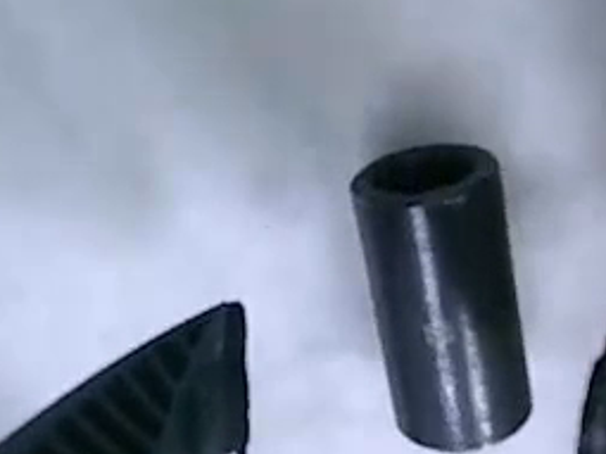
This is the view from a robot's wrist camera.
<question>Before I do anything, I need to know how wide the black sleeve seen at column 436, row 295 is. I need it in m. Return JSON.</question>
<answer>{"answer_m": 0.017}</answer>
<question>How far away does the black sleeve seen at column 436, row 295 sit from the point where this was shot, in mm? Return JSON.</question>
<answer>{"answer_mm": 122}</answer>
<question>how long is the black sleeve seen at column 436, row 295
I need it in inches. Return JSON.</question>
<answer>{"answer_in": 1.5}</answer>
